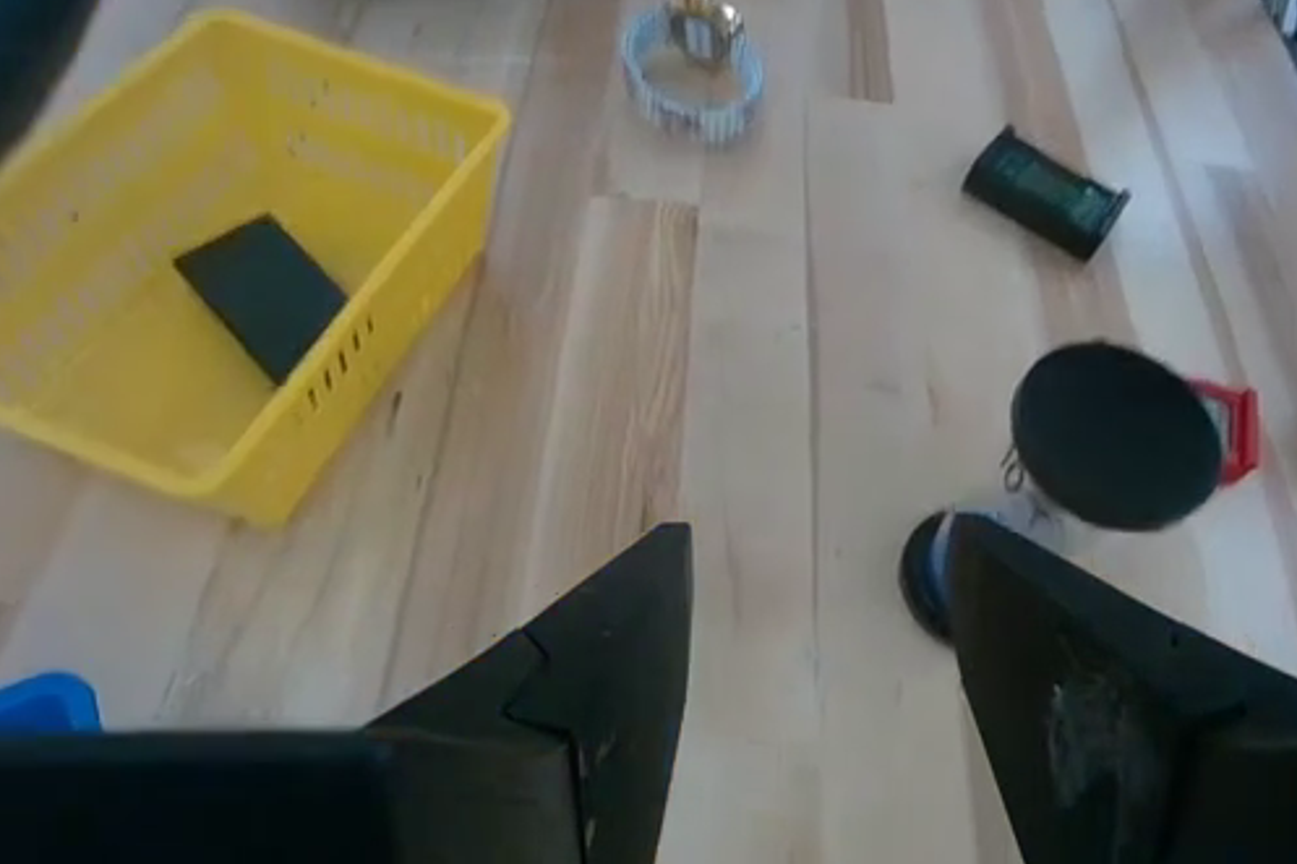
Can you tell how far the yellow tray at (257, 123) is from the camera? 30.0 cm.
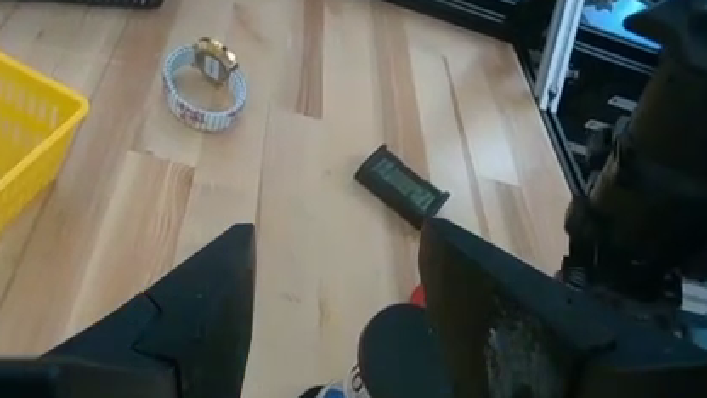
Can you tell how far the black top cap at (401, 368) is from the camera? 20.3 cm.
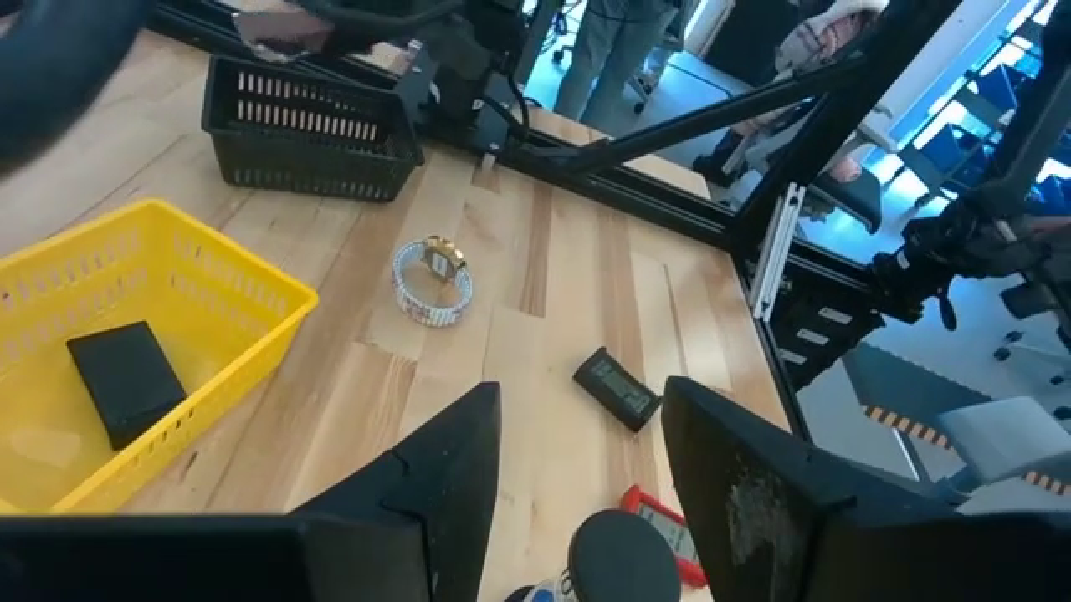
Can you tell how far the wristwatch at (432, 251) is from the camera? 40.8 cm.
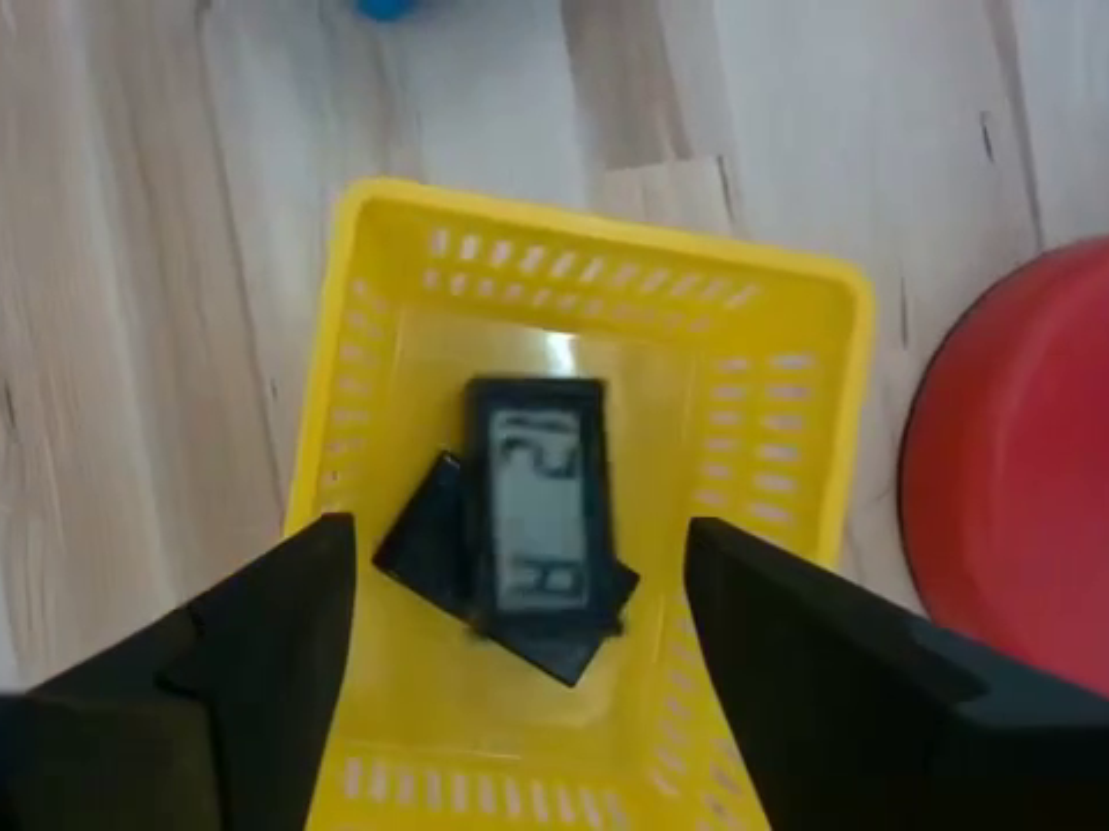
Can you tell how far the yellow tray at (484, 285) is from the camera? 18.5 cm.
